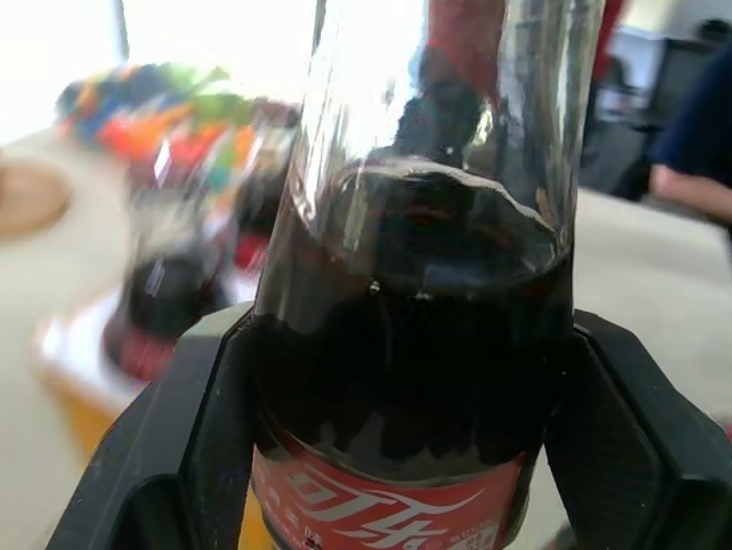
<question>The spot at pixel (x=127, y=144) or the spot at pixel (x=37, y=204), which one's closer? Tell me briefly.</question>
<answer>The spot at pixel (x=37, y=204), it seems.</answer>
<question>How far is the spot at pixel (x=300, y=466) from where the picture was taken? Tell me briefly.</question>
<answer>About 3.1 inches from the camera.</answer>
<question>From the camera, how far is the spot at pixel (x=462, y=469)? Tell me briefly.</question>
<answer>Maybe 2.9 inches.</answer>
<question>what's the real distance the spot at pixel (x=399, y=470) to the spot at pixel (x=300, y=466)
Tell me briefly.</question>
<answer>I'd say 0.6 inches.</answer>
<question>Let me check the distance from the spot at pixel (x=465, y=393) to the spot at pixel (x=127, y=144). Tell me briefly.</question>
<answer>Somewhere around 22.1 inches.</answer>
<question>Find the distance between the spot at pixel (x=313, y=350) and the camera. Tell me briefly.</question>
<answer>I'd estimate 2.8 inches.</answer>
<question>Would the spot at pixel (x=399, y=470) be more than 2 inches from the camera in this shot? Return a boolean.</question>
<answer>True</answer>
<question>How much distance separates the camera from the spot at pixel (x=465, y=393)? Tell me briefly.</question>
<answer>About 2.8 inches.</answer>
